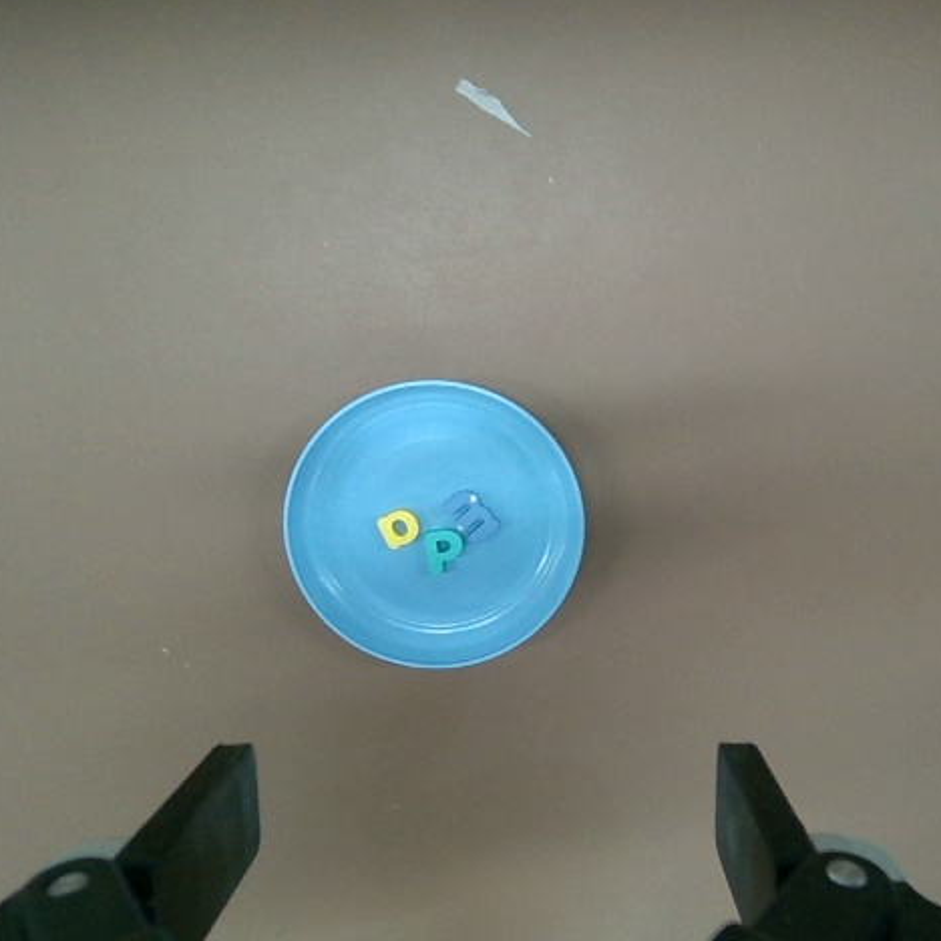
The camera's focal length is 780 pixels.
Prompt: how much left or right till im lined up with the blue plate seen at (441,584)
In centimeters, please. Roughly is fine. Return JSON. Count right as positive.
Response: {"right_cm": -6}

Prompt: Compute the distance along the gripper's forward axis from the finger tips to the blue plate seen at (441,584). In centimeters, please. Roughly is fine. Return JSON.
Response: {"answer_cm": 37}

